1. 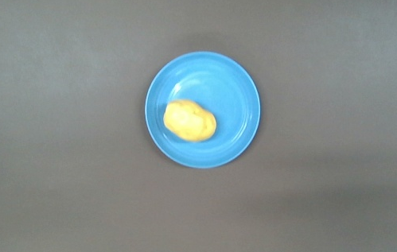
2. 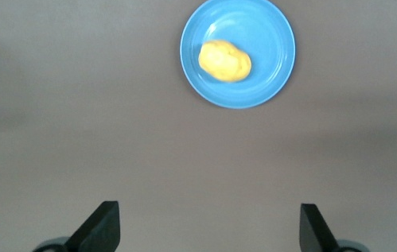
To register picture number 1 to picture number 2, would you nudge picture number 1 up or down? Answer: Up
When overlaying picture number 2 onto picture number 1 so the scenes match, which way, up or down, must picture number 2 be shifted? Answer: Down
